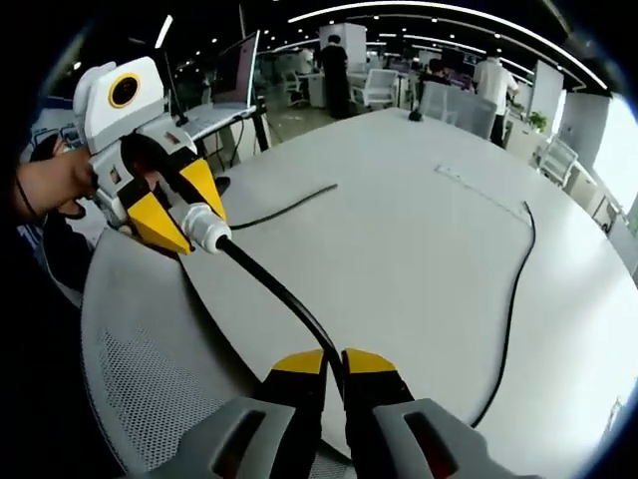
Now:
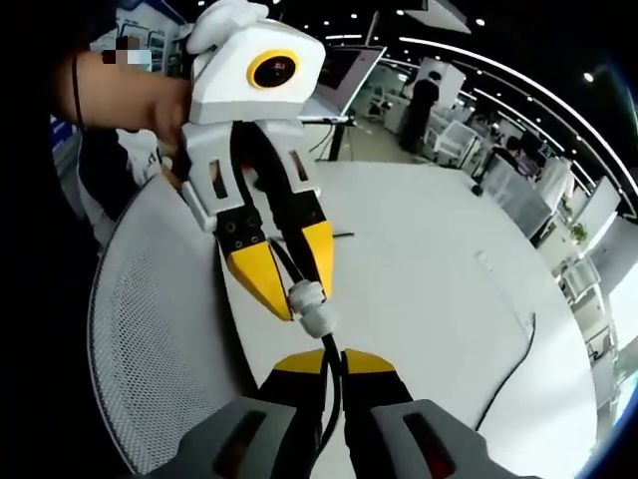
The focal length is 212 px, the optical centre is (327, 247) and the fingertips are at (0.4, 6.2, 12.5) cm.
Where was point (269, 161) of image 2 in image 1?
[148, 146]
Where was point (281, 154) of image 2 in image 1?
[157, 138]
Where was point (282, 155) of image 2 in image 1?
[158, 139]
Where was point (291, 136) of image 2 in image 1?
[162, 124]
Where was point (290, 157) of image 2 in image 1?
[165, 137]
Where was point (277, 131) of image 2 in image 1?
[151, 127]
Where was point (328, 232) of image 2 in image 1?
[204, 166]
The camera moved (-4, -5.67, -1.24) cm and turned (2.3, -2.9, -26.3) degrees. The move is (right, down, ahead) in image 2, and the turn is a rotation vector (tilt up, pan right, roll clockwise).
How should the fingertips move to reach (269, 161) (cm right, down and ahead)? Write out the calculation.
Same point in image 1: (148, 146)
Lens distortion: too large to triangulate
Depth by eye ≈ 13.4 cm
Right of the camera ≈ -4.0 cm
Down from the camera ≈ -6.0 cm
Offset = (right, down, depth) − fingertips = (-4.0, -6.0, 13.4) − (0.4, 6.2, 12.5) = (-4.4, -12.2, 0.9) cm
Would the fingertips close on that exact spot? no
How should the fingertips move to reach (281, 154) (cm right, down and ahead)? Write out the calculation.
Same point in image 1: (157, 138)
Lens distortion: too large to triangulate
Depth by eye ≈ 13.2 cm
Right of the camera ≈ -3.2 cm
Down from the camera ≈ -6.4 cm
Offset = (right, down, depth) − fingertips = (-3.2, -6.4, 13.2) − (0.4, 6.2, 12.5) = (-3.6, -12.6, 0.7) cm
Would the fingertips close on that exact spot? no
